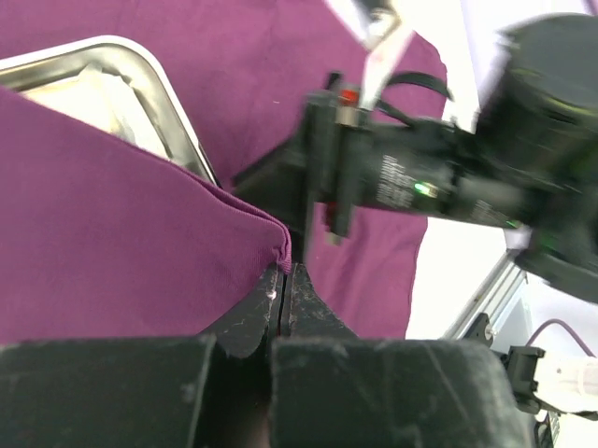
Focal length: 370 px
Prompt: how far away is the surface at (321, 362) from the camera in this shot
Response: around 33 millimetres

Prompt: which is nearer, the surface at (409, 304) or the surface at (307, 223)
Response: the surface at (307, 223)

Prompt: How far does the camera sit from the surface at (512, 381)?
Response: around 519 millimetres

